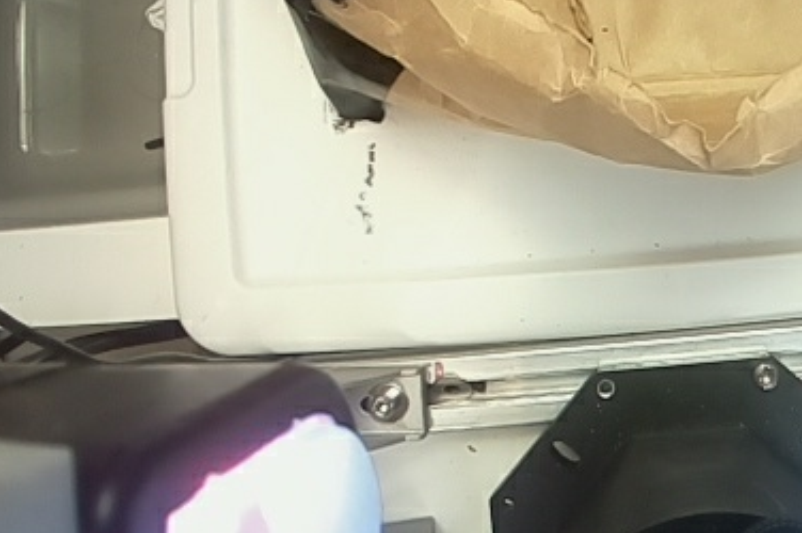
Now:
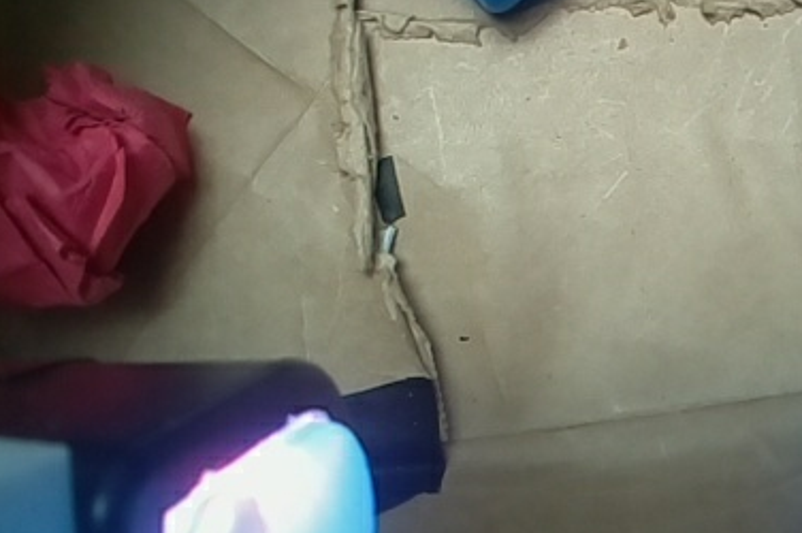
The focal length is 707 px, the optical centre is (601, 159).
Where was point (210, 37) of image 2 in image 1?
out of view
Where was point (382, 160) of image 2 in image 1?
out of view
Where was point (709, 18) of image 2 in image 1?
out of view
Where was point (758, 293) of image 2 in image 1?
[766, 17]
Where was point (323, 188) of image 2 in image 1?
out of view
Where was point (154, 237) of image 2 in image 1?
out of view
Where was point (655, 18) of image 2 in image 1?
out of view
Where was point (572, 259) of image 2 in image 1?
out of view
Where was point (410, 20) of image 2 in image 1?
out of view
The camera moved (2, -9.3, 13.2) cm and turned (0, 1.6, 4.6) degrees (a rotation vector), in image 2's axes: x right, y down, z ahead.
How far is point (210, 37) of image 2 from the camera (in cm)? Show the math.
Same point in image 1: out of view, so can't triangulate
Estimated depth ≈ 15.9 cm
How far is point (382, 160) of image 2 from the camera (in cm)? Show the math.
Same point in image 1: out of view, so can't triangulate
Estimated depth ≈ 15.8 cm
